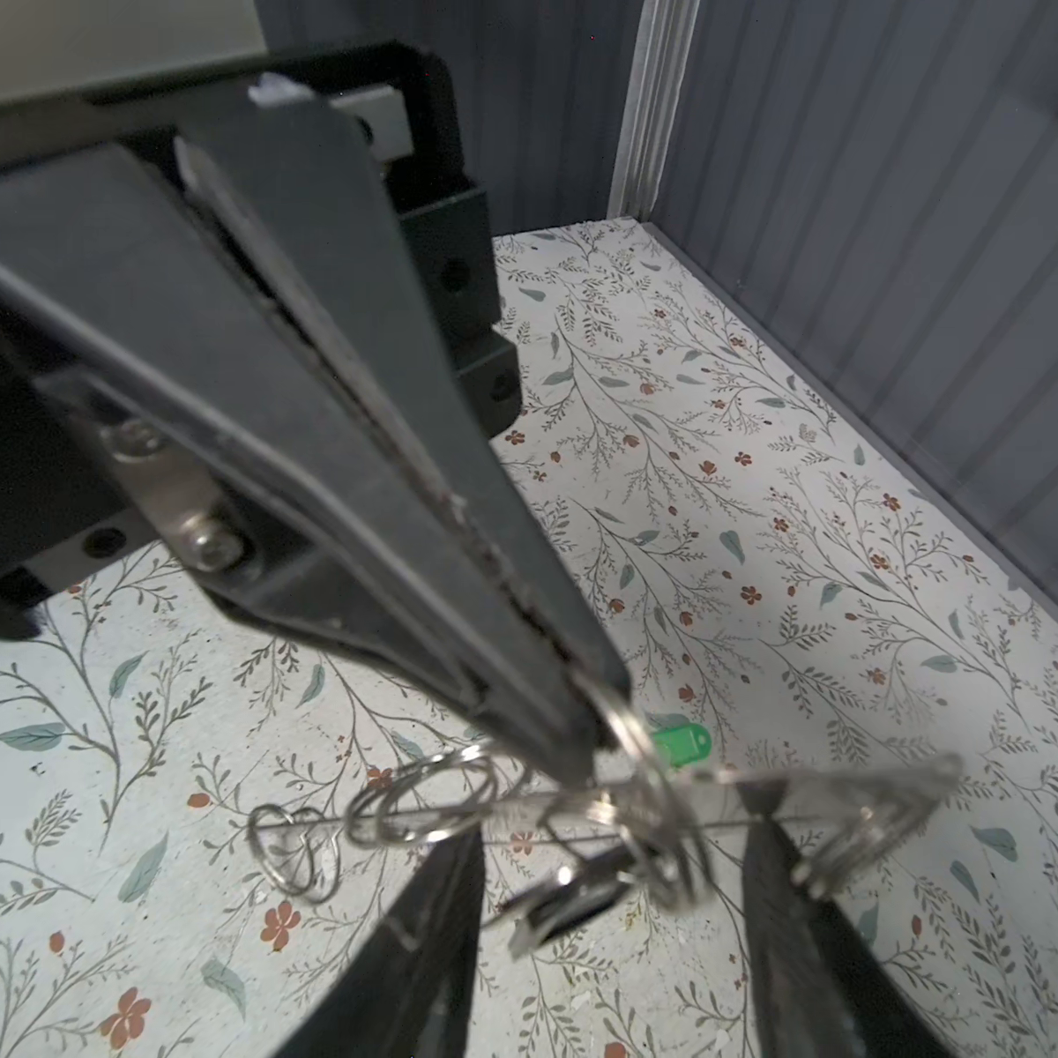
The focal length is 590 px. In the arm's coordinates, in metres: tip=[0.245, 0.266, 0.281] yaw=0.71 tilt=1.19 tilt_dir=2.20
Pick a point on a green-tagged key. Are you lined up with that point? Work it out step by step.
Green-tagged key: pixel (686, 743)
Going straight down, the gripper lands at: (610, 853)
Offset right in the picture ≈ 0.105 m
Offset up in the picture ≈ 0.125 m
Picture right, in the arm's axes = (cos(yaw), sin(yaw)) = (cos(0.71), sin(0.71)) = (0.758, 0.652)
Picture up, in the arm's axes = (-sin(yaw), cos(yaw)) = (-0.652, 0.758)
Move = offset right × picture right + offset up × picture up = 0.105 × (0.758, 0.652) + 0.125 × (-0.652, 0.758) = (-0.002, 0.163) m
Target = tip + move = (0.245, 0.266) + (-0.002, 0.163) = (0.243, 0.429) m
Length of the move = √((-0.002)² + 0.163²) = 0.163 m
Lined up (within 0.02 m)? 0.163 ≥ 0.02, so no
